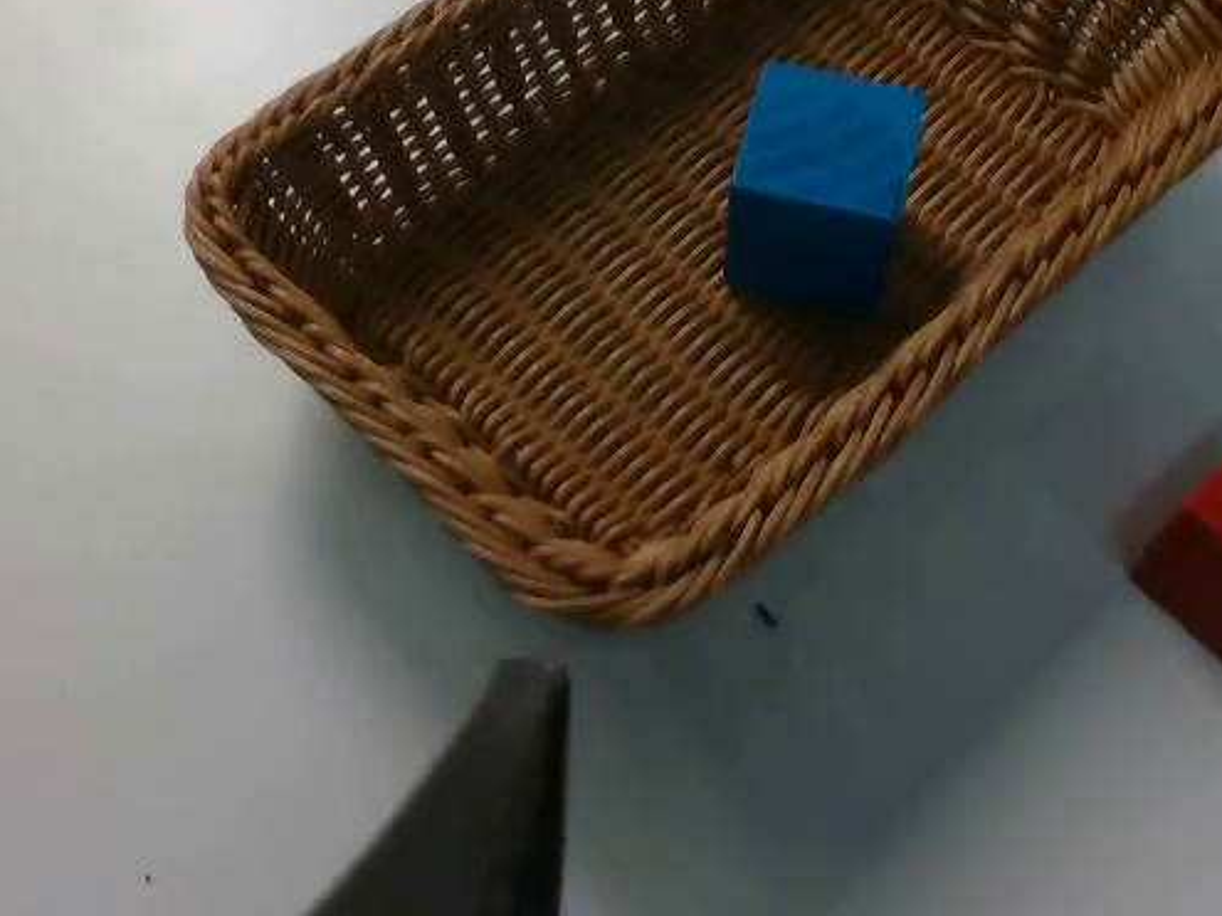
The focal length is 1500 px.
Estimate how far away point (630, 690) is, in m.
0.418
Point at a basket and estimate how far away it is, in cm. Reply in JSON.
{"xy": [467, 225], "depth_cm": 48.3}
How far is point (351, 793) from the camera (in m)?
0.404
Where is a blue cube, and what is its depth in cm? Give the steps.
Pixel: (830, 144)
Opposite edges: (795, 302), (843, 75)
Size in the image = √((843 − 795)² + (302 − 75)²) = 232 px
True size ≈ 6.9 cm
Depth = focal length × true size ÷ size in the image = 1500 × 6.9 ÷ 232 = 44.6 cm
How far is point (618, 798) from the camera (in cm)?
40.3
